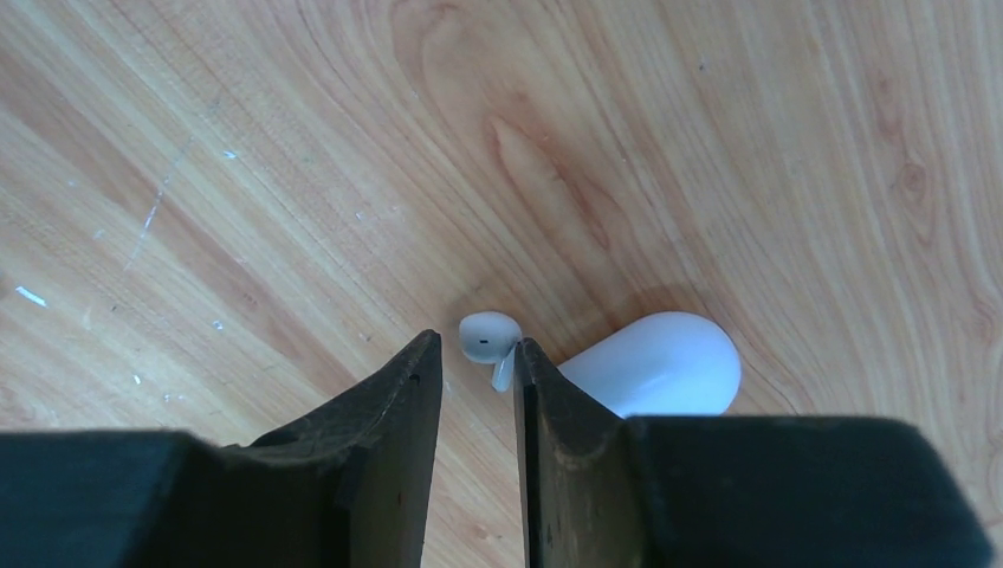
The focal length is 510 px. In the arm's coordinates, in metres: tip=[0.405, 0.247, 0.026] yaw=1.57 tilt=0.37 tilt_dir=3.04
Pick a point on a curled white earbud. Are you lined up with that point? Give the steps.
Curled white earbud: at (489, 330)
Where the gripper would land: (476, 335)
Error right in the picture ≈ 0.004 m
Error up in the picture ≈ 0.001 m
Picture right, in the arm's axes = (cos(yaw), sin(yaw)) = (cos(1.57), sin(1.57)) = (0.001, 1.000)
Picture up, in the arm's axes = (-sin(yaw), cos(yaw)) = (-1.000, 0.001)
Move = error right · picture right + error up · picture up = 0.004 · (0.001, 1.000) + 0.001 · (-1.000, 0.001) = (-0.001, 0.004) m
Target = tip + move = (0.405, 0.247) + (-0.001, 0.004) = (0.404, 0.251) m
Length of the move = √((-0.001)² + 0.004²) = 0.004 m
Lined up (within 0.02 m)? 0.004 < 0.02, so yes
